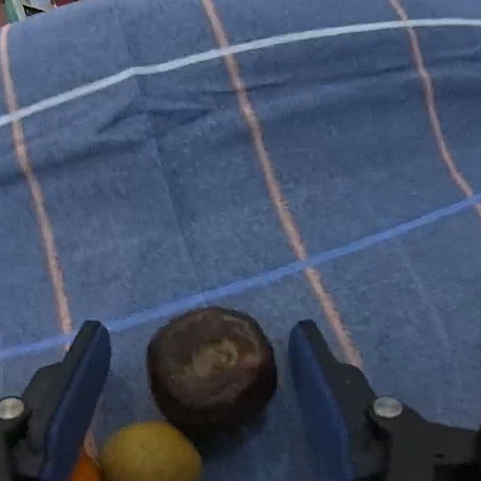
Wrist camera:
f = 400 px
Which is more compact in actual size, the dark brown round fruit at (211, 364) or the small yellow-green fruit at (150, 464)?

The small yellow-green fruit.

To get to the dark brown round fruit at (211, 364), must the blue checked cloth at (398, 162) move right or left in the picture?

Left.

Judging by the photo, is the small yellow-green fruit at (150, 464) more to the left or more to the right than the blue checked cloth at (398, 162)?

Left.

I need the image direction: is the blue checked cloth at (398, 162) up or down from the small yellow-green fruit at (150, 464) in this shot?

Up.

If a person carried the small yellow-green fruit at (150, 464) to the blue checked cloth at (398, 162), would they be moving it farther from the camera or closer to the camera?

Farther.

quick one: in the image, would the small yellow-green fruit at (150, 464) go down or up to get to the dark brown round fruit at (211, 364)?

Up.

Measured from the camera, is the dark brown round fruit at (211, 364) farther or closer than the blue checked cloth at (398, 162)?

Closer.

